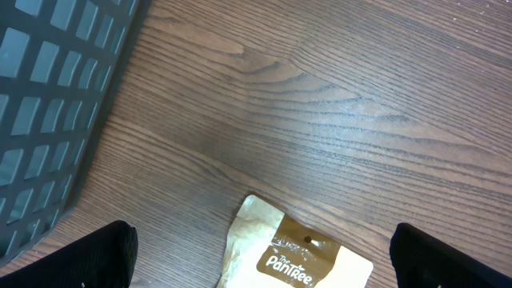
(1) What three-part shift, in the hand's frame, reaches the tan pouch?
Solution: 2.4 cm to the right, 14.9 cm down, 12.0 cm forward
